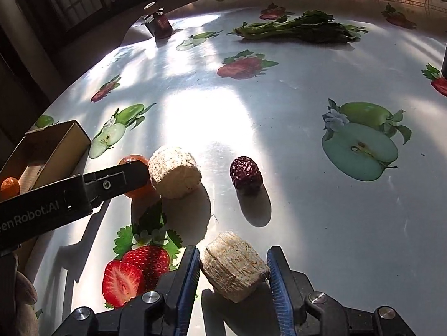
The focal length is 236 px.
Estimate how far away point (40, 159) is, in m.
0.282
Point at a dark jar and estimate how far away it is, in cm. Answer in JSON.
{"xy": [160, 24], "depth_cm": 46.2}
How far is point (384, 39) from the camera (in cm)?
24.8
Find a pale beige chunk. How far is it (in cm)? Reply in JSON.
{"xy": [238, 273], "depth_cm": 10.0}
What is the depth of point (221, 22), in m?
0.423
